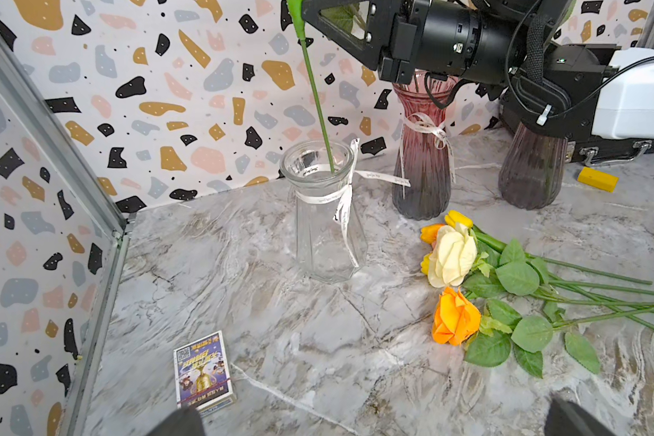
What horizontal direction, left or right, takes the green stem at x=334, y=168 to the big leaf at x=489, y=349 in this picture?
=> right
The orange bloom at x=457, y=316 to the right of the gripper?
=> yes
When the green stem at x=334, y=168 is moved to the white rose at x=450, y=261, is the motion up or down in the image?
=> down
